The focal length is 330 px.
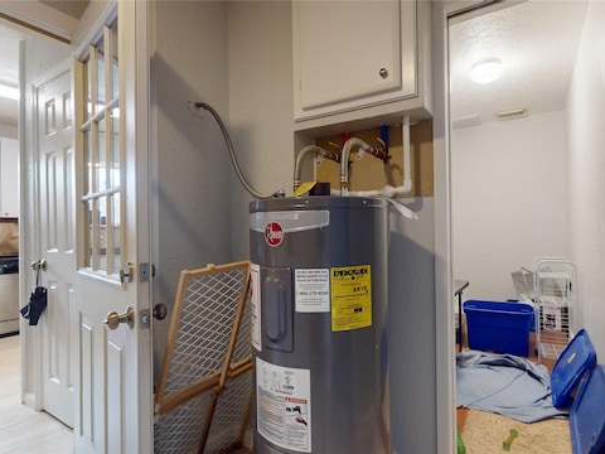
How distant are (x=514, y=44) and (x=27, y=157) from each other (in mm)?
3526

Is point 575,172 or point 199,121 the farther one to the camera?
point 575,172

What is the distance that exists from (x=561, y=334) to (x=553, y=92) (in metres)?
2.40

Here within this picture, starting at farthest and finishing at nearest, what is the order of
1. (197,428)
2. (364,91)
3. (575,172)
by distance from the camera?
(575,172) > (197,428) > (364,91)

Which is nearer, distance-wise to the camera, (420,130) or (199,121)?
(420,130)

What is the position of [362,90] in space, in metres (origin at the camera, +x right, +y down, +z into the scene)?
(0.23, -0.51, 1.22)

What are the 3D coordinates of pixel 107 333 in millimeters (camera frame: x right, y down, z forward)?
(-733, 406, 1333)

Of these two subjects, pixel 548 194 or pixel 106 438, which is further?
pixel 548 194

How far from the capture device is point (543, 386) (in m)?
2.24

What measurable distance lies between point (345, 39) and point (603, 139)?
1528 millimetres

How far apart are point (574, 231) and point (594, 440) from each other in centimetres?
231

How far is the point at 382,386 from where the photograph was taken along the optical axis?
1.06m

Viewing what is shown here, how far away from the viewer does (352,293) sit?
983 mm

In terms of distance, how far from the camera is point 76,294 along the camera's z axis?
1.64 metres

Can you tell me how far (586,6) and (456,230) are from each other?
288cm

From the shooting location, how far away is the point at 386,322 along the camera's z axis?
1.08 m

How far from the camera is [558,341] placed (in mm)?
3014

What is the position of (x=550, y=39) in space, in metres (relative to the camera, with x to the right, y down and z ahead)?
(1.73, -1.30, 2.16)

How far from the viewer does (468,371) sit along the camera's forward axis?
100 inches

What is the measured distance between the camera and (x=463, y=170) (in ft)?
14.1

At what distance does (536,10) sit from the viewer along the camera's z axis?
1.88m

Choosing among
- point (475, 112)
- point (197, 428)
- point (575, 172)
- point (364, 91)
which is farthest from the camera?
point (475, 112)

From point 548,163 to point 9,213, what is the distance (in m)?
6.48
